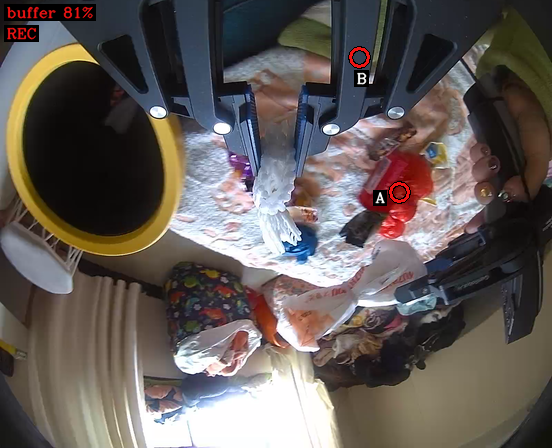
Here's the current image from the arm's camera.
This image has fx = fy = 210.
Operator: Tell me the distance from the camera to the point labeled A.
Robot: 10.0in
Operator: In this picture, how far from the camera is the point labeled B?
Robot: 1.7in
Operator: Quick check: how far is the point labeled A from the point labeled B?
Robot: 10.2in
